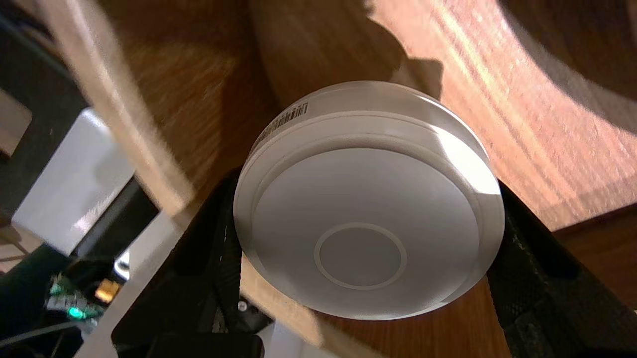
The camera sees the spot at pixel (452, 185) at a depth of 2.9 inches.
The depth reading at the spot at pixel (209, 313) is 2.6 inches.
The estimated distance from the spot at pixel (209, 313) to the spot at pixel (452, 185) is 2.4 inches.
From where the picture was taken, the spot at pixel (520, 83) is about 6.6 inches away.
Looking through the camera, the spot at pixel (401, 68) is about 7.0 inches away.
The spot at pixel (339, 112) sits 2.9 inches from the camera.
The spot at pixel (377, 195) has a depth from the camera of 3.0 inches.
